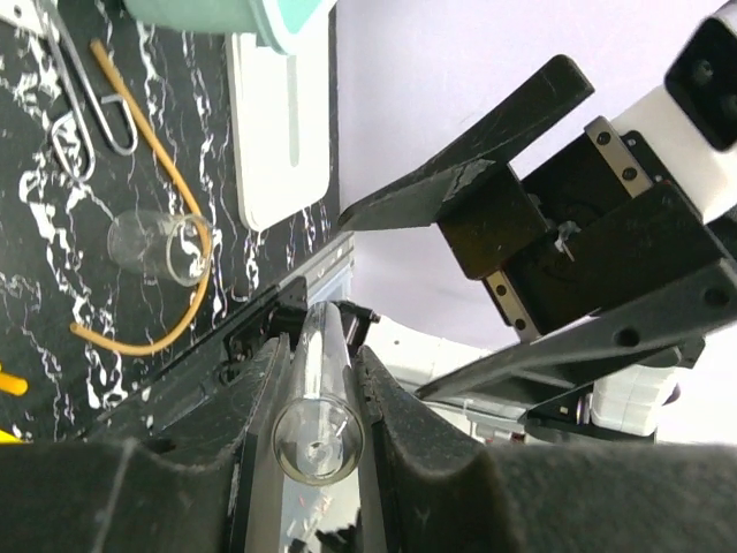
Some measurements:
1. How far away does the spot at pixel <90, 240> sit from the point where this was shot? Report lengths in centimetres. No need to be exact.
Approximately 38 cm.
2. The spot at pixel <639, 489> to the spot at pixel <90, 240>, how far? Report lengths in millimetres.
Approximately 421 mm.
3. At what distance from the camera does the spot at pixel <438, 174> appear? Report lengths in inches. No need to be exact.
Approximately 9 in.
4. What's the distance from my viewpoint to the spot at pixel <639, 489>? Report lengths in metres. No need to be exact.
Approximately 0.03 m.
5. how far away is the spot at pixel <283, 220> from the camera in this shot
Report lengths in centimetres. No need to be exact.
Approximately 67 cm.
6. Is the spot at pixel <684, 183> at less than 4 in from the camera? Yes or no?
No.
